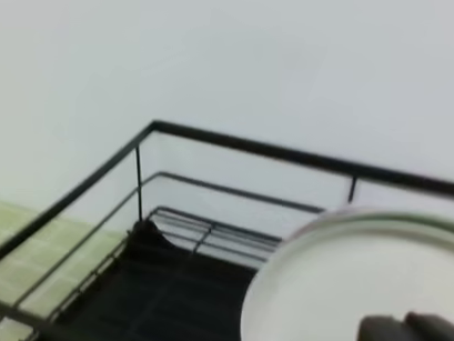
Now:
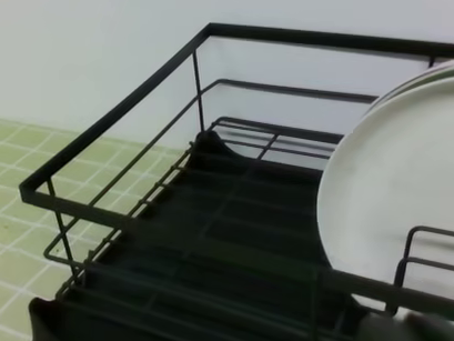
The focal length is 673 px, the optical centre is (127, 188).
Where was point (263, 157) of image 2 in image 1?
[198, 250]
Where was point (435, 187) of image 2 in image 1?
[349, 312]
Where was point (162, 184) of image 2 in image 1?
[96, 273]
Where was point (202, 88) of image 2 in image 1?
[143, 180]
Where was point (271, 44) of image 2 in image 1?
[210, 146]
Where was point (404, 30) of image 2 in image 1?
[331, 149]
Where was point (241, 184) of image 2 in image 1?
[172, 277]
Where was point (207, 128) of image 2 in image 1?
[144, 217]
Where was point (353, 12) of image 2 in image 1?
[286, 128]
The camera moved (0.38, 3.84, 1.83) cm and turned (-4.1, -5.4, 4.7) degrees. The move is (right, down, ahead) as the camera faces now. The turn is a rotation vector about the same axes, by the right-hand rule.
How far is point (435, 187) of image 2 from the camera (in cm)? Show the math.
Same point in image 1: (349, 312)
Lens distortion: small
With the camera's turn undone = (349, 312) rotated by (4.1, 5.4, -4.7) degrees = (427, 245)
Disparity in y = 245 - 187 = 58 px
Pixels from centre = 245 - 188 = 57 px
Depth = (focal length * move down - pixels from centre * move ahead) / disparity = (673 * 3.84 - 57 * 1.83) / 58 = (2584.32 - 104.31) / 58 = 2480.01 / 58 = 42.8 cm
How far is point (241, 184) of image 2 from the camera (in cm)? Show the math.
Same point in image 1: (172, 277)
Lens distortion: small
With the camera's turn undone = (172, 277) rotated by (4.1, 5.4, -4.7) degrees = (241, 223)
Disparity in y = 223 - 184 = 39 px
Pixels from centre = 223 - 188 = 35 px
Depth = (focal length * move down - pixels from centre * move ahead) / disparity = (673 * 3.84 - 35 * 1.83) / 39 = (2584.32 - 64.05) / 39 = 2520.27 / 39 = 64.6 cm
